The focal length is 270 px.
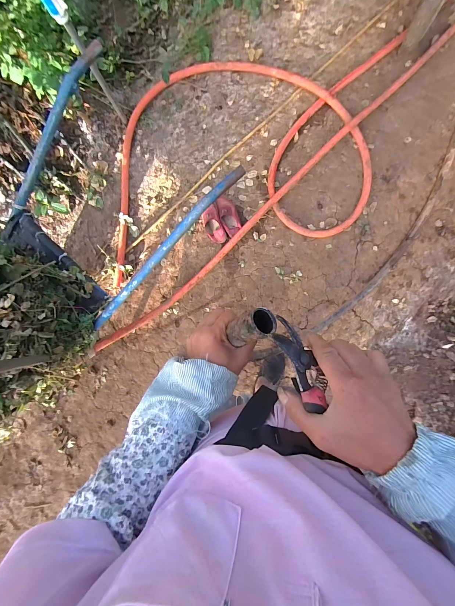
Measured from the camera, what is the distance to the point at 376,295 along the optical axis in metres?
1.17

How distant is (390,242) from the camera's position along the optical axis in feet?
3.92

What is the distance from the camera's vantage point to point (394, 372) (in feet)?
3.71

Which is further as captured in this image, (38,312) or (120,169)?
(120,169)

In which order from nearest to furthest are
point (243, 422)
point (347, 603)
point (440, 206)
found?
point (347, 603) → point (243, 422) → point (440, 206)

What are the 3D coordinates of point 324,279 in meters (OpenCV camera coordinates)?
(0.436, -0.103, 1.199)

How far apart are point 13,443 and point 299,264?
5.500ft

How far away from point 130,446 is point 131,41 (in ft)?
6.54

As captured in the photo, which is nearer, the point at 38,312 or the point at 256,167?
the point at 38,312

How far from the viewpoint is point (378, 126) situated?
1.25 m

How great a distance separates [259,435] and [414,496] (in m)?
0.15

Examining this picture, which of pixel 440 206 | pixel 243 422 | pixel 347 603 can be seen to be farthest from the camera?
pixel 440 206

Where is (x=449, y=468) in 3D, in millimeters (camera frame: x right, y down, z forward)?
(175, 131, 208)

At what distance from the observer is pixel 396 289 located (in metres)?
1.16

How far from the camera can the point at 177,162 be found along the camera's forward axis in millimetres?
1309

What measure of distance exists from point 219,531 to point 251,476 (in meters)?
0.05

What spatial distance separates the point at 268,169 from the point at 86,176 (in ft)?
2.84

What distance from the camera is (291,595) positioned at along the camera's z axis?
16.8 cm

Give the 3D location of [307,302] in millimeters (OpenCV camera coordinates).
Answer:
(360, -2, 1202)

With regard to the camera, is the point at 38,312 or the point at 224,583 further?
the point at 38,312

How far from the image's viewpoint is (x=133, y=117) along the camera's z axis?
1301 mm

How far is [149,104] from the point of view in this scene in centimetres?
132.1

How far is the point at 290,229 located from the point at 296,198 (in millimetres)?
148
